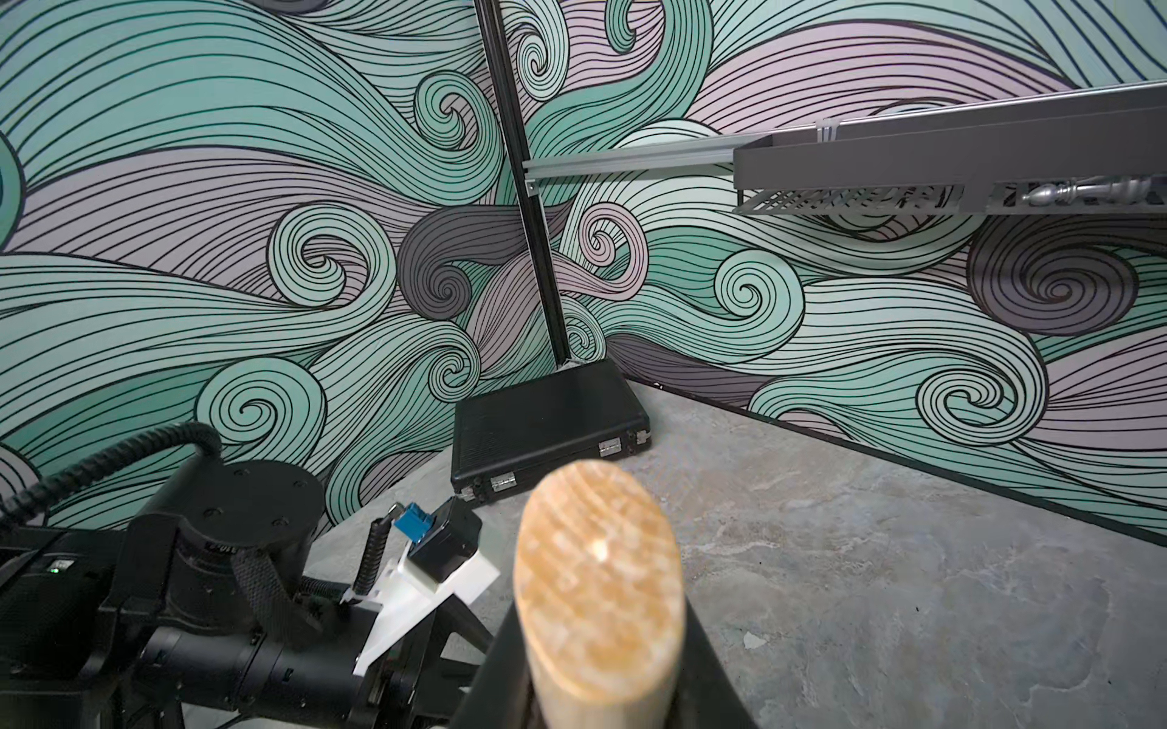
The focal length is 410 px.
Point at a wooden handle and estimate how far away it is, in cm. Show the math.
Pixel: (629, 588)
Opposite edges: (515, 594), (683, 594)
Apparent size = 683 - 515 = 168 px
Physical size: about 2.8 cm
Distance = focal length * physical size / apparent size = 410 * 2.8 / 168 = 6.8 cm
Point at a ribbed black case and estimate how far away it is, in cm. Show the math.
Pixel: (569, 416)
Opposite edges: (452, 458), (638, 401)
Apparent size = sqrt((638 - 452)^2 + (458 - 401)^2) = 195 px
Physical size: about 29.9 cm
Distance = focal length * physical size / apparent size = 410 * 29.9 / 195 = 62.9 cm
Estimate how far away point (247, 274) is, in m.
0.537
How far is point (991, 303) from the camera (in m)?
0.459
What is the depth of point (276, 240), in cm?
55.4
